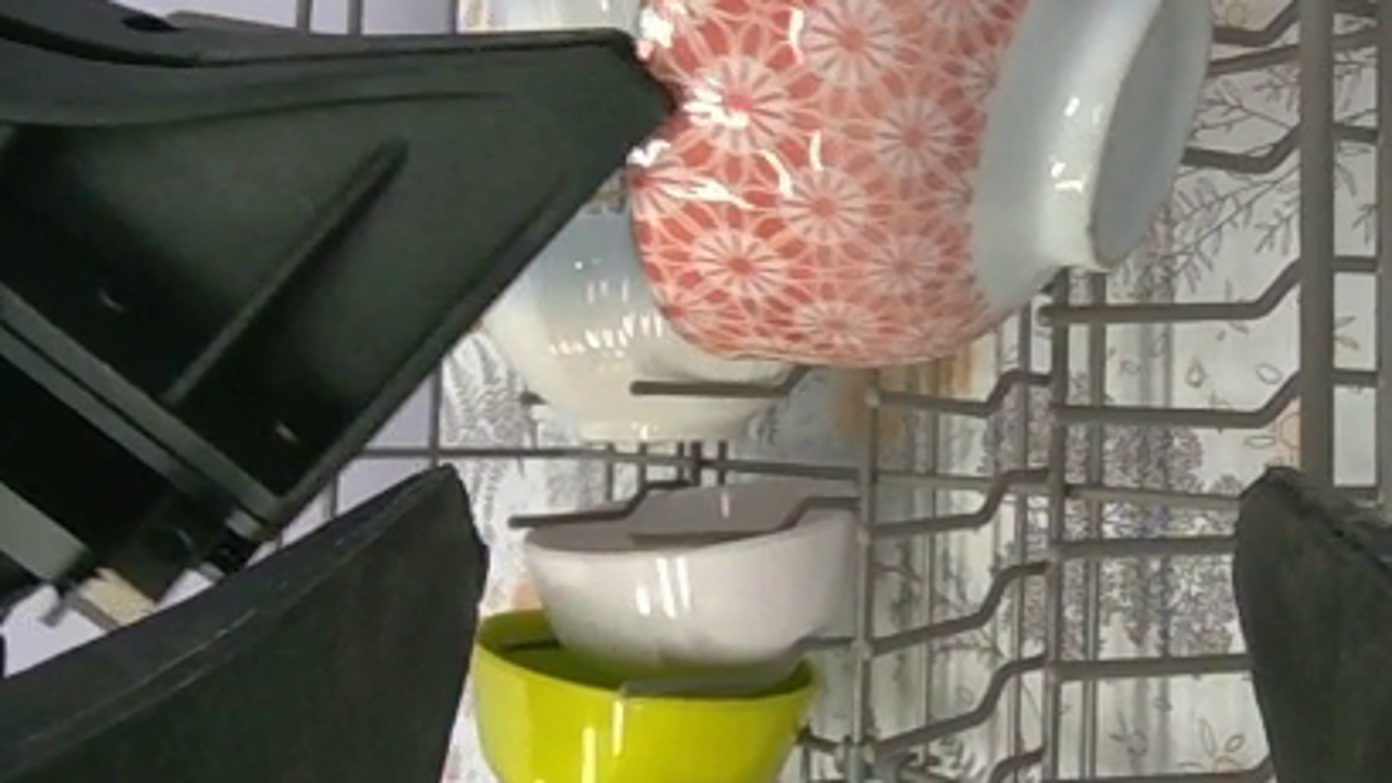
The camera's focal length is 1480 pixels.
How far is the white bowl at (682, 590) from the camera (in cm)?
44.8
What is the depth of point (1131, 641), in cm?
43.1
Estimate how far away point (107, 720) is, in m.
0.083
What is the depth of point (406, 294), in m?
0.209
